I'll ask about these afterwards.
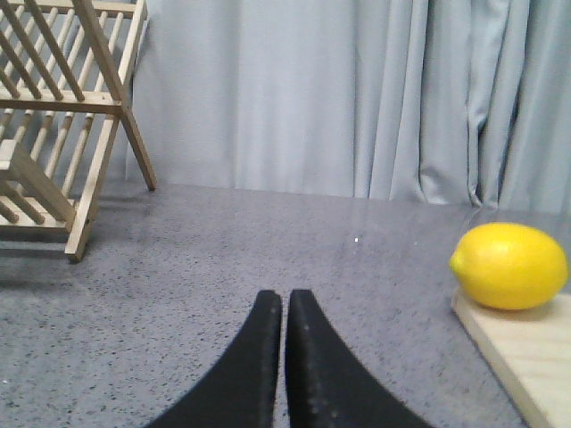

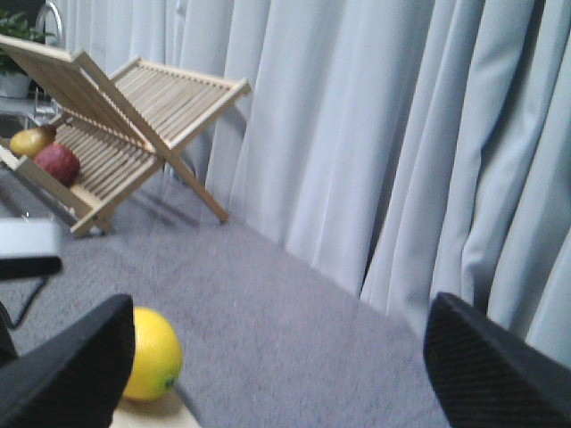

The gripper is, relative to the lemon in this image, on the right.
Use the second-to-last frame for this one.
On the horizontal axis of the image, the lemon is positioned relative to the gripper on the right.
